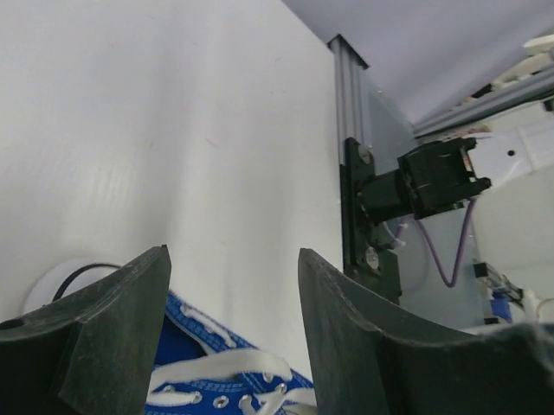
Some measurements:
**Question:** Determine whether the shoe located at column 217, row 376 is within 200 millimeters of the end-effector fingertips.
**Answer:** yes

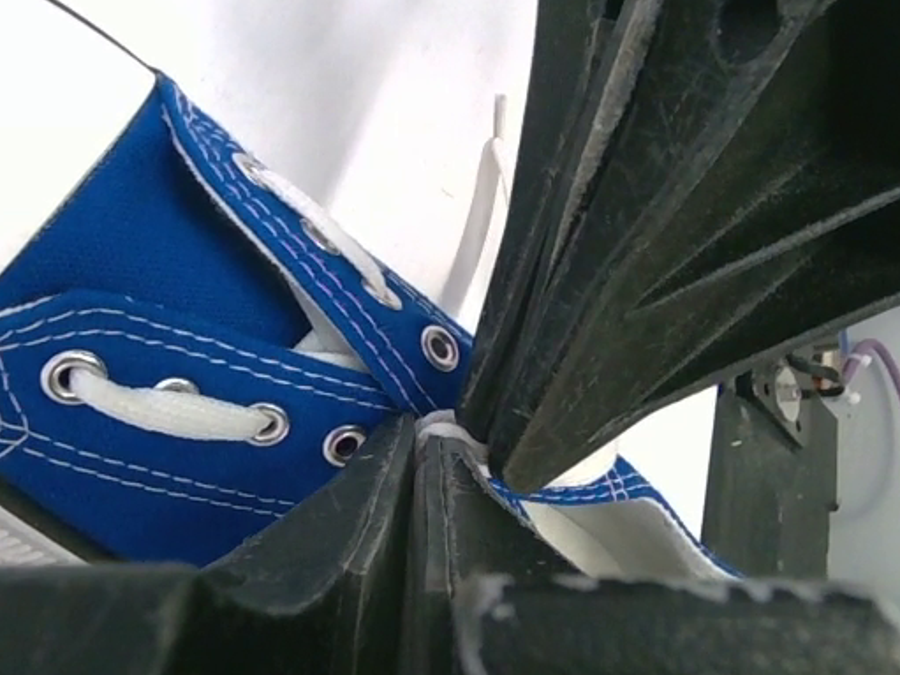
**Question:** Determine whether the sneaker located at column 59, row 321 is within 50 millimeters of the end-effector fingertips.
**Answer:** no

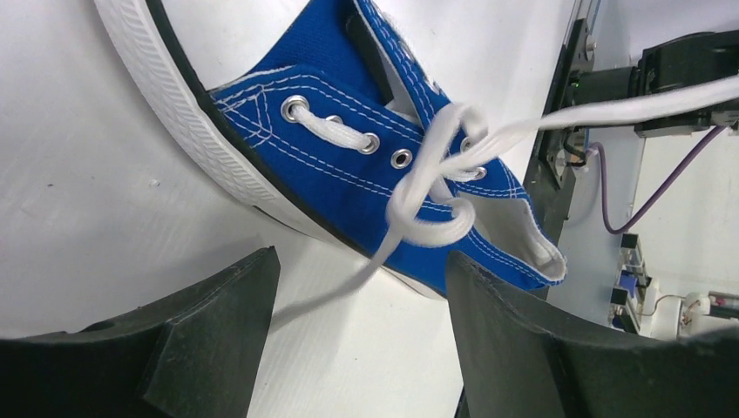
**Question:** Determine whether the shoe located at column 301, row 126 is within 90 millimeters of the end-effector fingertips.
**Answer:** yes

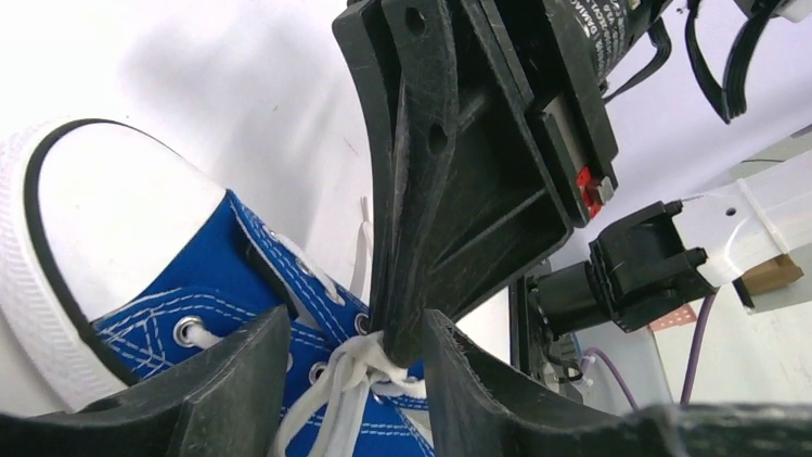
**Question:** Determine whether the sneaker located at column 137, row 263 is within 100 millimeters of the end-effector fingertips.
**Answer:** yes

